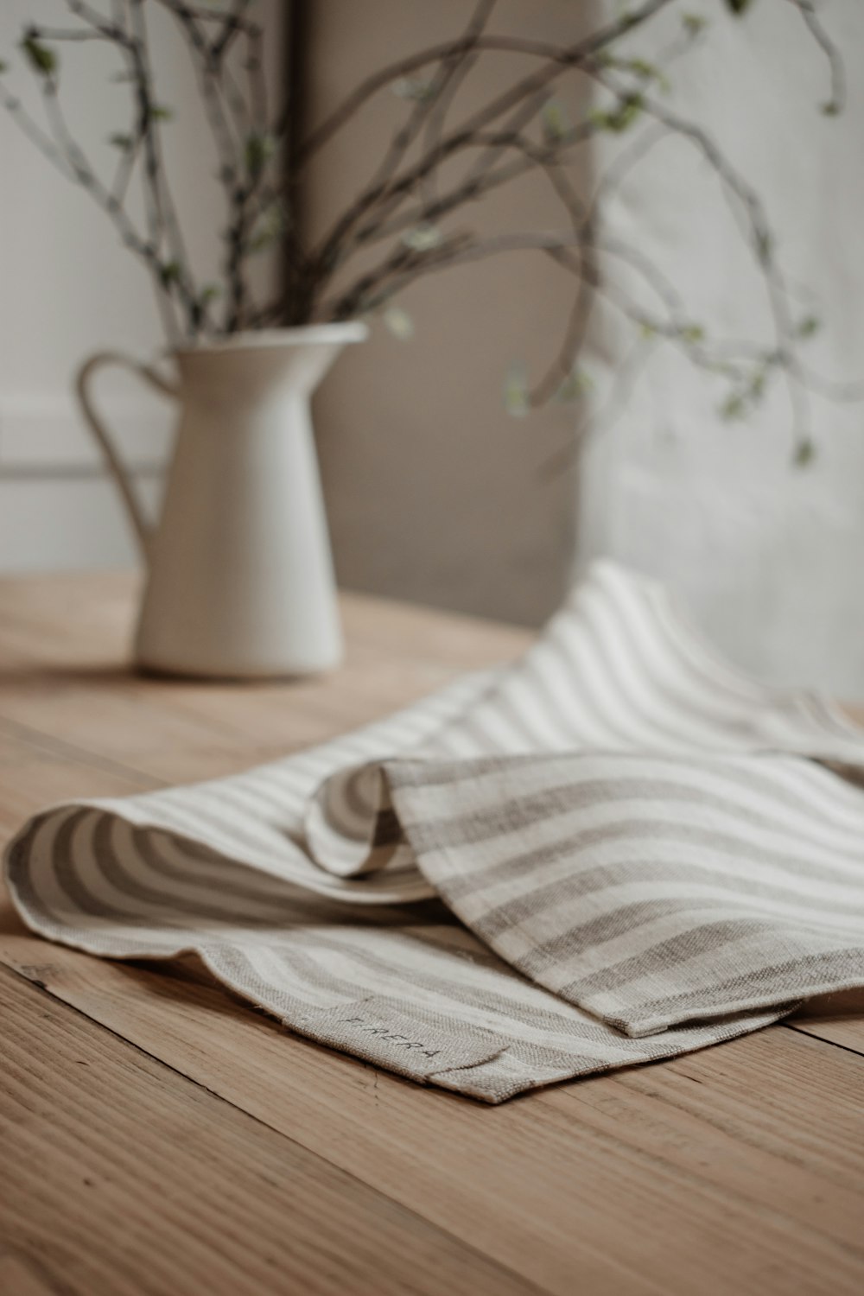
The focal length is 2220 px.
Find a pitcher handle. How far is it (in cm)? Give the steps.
Pixel: (106, 437)
Opposite edges: (106, 352), (145, 562)
Apparent size = √((145 - 106)² + (562 - 352)²) = 214 px
Physical size ≈ 14.4 cm
Depth = focal length × physical size / apparent size = 2220 × 14.4 / 214 = 149.4 cm
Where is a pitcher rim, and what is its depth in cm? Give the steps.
Pixel: (276, 339)
Opposite edges: (170, 352), (367, 328)
Apparent size = √((367 - 170)² + (352 - 328)²) = 198 px
Physical size ≈ 12.7 cm
Depth = focal length × physical size / apparent size = 2220 × 12.7 / 198 = 142.4 cm
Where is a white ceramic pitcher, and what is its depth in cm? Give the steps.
Pixel: (236, 510)
Opposite edges: (233, 676), (241, 333)
Apparent size = √((241 - 233)² + (676 - 333)²) = 343 px
Physical size ≈ 22.4 cm
Depth = focal length × physical size / apparent size = 2220 × 22.4 / 343 = 145.0 cm
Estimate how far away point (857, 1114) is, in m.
0.87
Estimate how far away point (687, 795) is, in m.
1.02
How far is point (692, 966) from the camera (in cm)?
93.7
